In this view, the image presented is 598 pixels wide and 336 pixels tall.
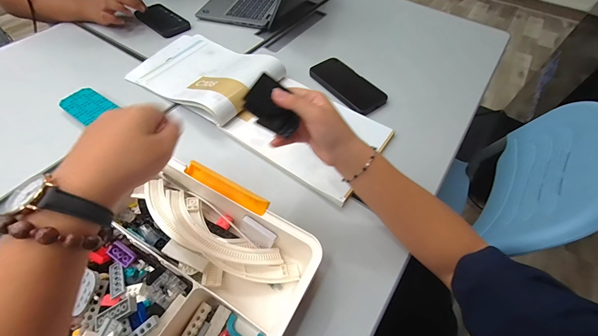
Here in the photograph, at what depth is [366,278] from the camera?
363 mm

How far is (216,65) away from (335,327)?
1.789 ft

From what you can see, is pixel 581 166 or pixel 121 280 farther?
pixel 581 166

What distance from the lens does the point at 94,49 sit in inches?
25.72

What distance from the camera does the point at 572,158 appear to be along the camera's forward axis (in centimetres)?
50.4

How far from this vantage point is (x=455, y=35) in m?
0.756

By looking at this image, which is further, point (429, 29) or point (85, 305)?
point (429, 29)

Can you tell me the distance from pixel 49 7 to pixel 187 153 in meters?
0.645

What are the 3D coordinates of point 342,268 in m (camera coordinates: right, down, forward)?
(0.061, 0.140, 0.373)

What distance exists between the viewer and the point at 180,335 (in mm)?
287

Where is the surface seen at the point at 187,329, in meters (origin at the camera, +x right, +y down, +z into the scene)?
(-0.122, 0.176, 0.290)

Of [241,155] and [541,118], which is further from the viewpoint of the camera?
[541,118]

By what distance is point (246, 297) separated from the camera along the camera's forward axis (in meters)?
0.338

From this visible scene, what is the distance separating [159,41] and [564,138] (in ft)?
3.064

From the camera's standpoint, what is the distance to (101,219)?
189 millimetres

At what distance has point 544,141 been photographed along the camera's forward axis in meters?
0.579

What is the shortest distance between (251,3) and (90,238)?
78.0cm

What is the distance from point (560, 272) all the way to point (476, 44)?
3.369 feet

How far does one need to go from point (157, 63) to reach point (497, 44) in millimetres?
827

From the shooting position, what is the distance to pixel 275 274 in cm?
33.6

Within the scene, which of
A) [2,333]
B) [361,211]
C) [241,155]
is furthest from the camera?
[241,155]

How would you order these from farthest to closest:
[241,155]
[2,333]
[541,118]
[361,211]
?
[541,118]
[241,155]
[361,211]
[2,333]

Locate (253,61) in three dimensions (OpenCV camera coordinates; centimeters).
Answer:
(-9.6, -22.4, 56.2)
